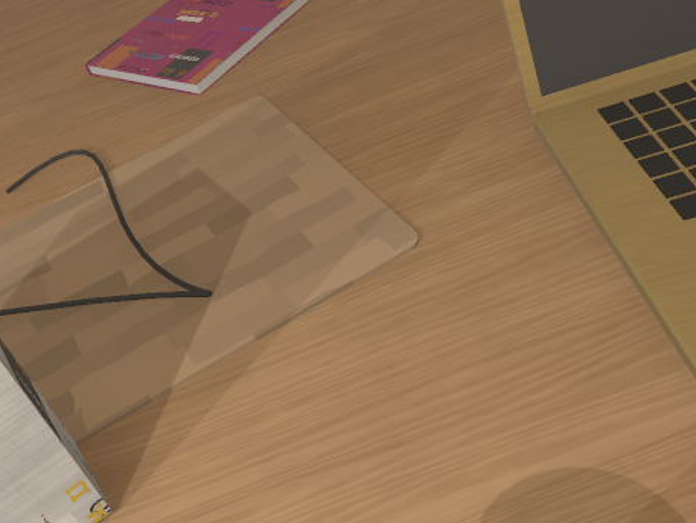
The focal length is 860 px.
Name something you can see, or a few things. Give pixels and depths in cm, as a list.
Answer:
- book (218, 19): 78.2 cm

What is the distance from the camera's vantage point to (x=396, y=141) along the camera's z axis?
588mm

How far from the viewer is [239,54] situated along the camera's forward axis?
2.405 feet

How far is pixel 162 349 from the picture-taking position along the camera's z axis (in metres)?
0.492

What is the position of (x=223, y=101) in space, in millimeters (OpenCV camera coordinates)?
(-103, -132, 690)

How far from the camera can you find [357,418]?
16.85 inches

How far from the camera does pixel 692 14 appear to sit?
21.01 inches

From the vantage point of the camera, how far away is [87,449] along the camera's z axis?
0.455 m

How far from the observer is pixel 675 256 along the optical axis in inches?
17.23

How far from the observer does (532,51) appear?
1.755 feet
